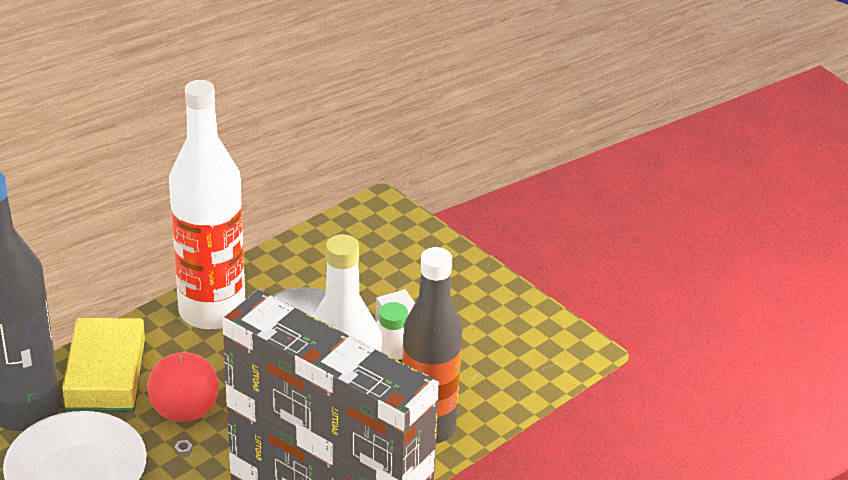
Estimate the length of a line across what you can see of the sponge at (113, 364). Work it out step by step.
Real size: about 7.8 cm
Edge pixels: (67, 364), (141, 365)
Apparent size = sqrt((141 - 67)^2 + (365 - 364)^2) = 74 px
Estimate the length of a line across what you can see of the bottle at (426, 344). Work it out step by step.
Real size: about 5.7 cm
Edge pixels: (403, 344), (460, 346)
Apparent size = sqrt((460 - 403)^2 + (346 - 344)^2) = 57 px
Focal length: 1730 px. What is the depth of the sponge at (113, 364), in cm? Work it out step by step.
Distance from the camera = focal length * real size / apparent size = 1730 * 7.8 / 74 = 182.4 cm
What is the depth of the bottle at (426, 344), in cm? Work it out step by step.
Distance from the camera = focal length * real size / apparent size = 1730 * 5.7 / 57 = 173.0 cm
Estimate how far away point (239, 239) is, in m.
1.895
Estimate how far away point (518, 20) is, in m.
3.897
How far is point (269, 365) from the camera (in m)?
1.519
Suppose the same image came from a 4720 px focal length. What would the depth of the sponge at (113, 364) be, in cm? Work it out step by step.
Distance from the camera = focal length * real size / apparent size = 4720 * 7.8 / 74 = 497.5 cm
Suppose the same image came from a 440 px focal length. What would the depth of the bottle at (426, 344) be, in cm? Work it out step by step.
Distance from the camera = focal length * real size / apparent size = 440 * 5.7 / 57 = 44.0 cm
